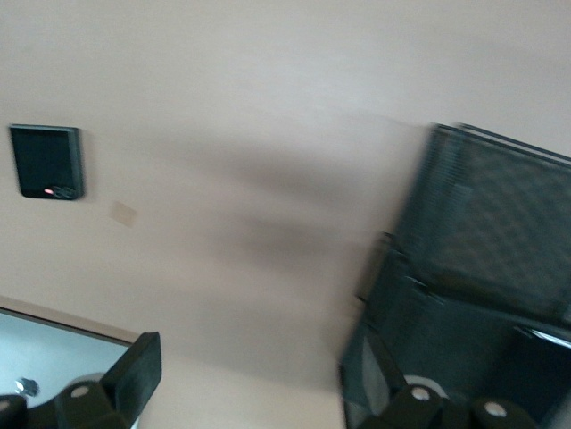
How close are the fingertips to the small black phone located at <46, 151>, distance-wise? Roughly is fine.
15 in.
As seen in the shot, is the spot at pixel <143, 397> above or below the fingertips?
Below.
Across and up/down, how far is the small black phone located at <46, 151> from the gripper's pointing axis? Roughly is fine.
Left by 10 in, then up by 4 in.
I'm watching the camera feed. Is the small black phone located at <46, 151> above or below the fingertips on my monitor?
Above.
